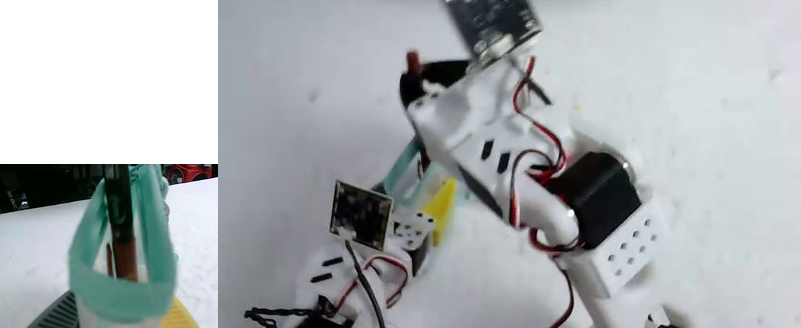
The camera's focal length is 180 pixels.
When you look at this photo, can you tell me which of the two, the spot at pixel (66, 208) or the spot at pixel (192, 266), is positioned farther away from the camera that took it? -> The spot at pixel (66, 208)
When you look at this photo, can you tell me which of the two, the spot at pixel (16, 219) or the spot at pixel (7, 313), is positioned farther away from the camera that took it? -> The spot at pixel (16, 219)
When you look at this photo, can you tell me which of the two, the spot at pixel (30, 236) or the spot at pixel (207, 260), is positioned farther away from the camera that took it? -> The spot at pixel (30, 236)
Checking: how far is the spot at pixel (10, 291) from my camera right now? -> 294 millimetres
